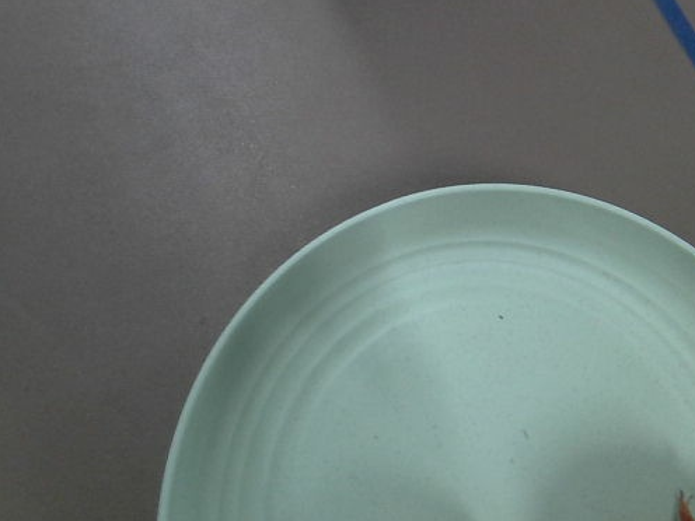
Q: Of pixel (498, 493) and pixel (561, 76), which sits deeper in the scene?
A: Pixel (561, 76)
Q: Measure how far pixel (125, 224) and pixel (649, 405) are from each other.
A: 8.4 inches
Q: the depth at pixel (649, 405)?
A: 9.7 inches
